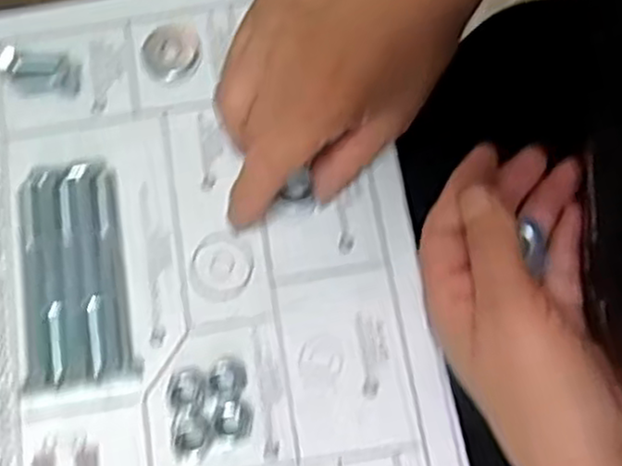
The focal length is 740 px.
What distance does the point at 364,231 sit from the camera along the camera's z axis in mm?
366

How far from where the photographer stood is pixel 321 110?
0.30 meters

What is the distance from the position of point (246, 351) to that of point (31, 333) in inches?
4.12

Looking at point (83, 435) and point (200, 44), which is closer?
point (83, 435)

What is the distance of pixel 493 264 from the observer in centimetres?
28.1

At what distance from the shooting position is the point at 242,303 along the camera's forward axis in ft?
1.18

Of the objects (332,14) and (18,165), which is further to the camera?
(18,165)

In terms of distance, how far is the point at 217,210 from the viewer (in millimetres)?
373

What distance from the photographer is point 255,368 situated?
35.1cm

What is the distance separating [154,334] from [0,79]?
0.534 ft

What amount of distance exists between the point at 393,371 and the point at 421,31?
0.15 metres

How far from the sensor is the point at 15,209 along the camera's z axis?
14.70 inches

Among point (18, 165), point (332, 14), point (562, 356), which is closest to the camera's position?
point (562, 356)

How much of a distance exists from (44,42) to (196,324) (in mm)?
180

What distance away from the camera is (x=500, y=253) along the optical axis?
0.922 ft

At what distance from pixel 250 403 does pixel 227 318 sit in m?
0.04

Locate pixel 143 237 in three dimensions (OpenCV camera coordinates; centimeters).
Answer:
(-8.4, 0.2, 36.7)

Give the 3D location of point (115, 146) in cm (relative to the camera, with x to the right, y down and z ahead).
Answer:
(-10.4, -4.6, 38.5)

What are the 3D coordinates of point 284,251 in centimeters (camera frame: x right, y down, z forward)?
(-1.3, 0.9, 36.5)

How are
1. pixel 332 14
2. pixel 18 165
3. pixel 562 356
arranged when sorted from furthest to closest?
pixel 18 165 → pixel 332 14 → pixel 562 356

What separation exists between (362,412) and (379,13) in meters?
0.18

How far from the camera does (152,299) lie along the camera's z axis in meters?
0.36

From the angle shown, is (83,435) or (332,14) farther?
(83,435)
